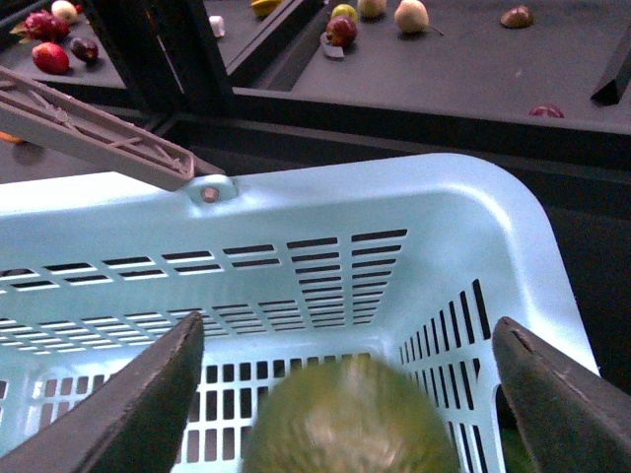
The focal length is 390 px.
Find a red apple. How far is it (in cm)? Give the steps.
Position in the image: (340, 29)
Edge pixels: (326, 31), (356, 31)
Apparent size = 356 − 326 = 30 px
Actual size ≈ 8.0 cm
Distance from the camera = focal length × actual size ÷ apparent size = 390 × 8.0 ÷ 30 = 104.0 cm
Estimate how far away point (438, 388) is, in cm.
24.3
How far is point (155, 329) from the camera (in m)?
0.281
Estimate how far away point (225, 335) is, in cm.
31.6
